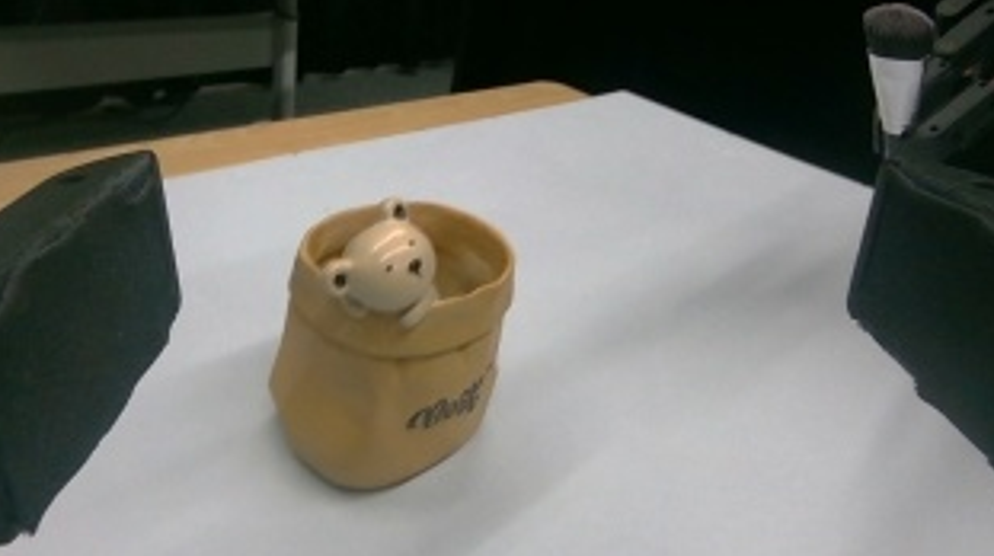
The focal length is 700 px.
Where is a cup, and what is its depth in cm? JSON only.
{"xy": [397, 349], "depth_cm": 21.9}
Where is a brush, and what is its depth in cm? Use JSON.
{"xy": [893, 62], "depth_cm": 24.1}
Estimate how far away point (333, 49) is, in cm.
259.4
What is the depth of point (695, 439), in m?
0.29
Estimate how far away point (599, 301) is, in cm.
37.9
